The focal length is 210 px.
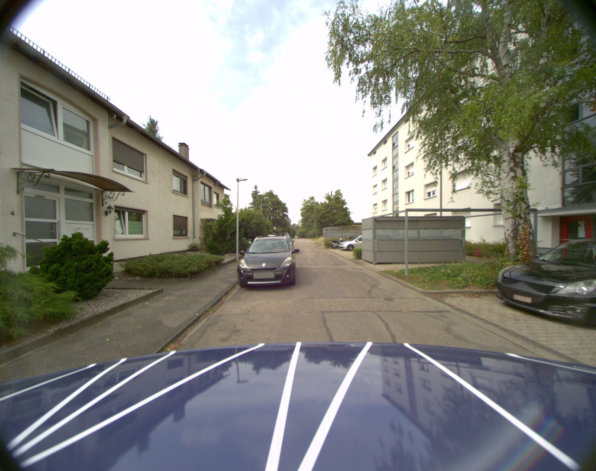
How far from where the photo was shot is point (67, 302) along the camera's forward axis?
3675 millimetres

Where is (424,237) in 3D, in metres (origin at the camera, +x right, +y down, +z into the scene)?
(5.99, -0.01, 9.99)

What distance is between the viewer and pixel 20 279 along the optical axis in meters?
3.37

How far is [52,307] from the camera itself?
3107mm

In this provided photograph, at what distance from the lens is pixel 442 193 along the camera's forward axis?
16912mm

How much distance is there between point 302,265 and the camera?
11.3 metres

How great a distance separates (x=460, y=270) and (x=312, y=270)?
5432 mm

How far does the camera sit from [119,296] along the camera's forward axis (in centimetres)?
497

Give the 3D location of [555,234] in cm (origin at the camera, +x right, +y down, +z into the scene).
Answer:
(1199, -13, 978)

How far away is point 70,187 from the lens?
6.22m

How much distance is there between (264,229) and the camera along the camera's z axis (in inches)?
1033

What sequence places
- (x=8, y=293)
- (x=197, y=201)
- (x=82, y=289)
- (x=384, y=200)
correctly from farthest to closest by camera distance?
(x=384, y=200), (x=197, y=201), (x=82, y=289), (x=8, y=293)

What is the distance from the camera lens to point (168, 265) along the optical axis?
6.79 meters

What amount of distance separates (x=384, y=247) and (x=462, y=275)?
3808 millimetres

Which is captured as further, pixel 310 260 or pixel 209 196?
pixel 209 196

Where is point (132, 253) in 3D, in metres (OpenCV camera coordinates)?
(-7.51, 0.70, 9.43)

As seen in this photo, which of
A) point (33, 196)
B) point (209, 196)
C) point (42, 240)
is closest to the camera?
point (33, 196)

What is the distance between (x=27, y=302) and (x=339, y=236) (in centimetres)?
2485

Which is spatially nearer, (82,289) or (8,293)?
(8,293)

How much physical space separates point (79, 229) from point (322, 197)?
89.6 feet

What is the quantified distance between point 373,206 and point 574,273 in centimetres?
2937

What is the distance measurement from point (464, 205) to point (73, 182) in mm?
20328

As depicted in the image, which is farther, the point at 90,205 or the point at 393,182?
the point at 393,182
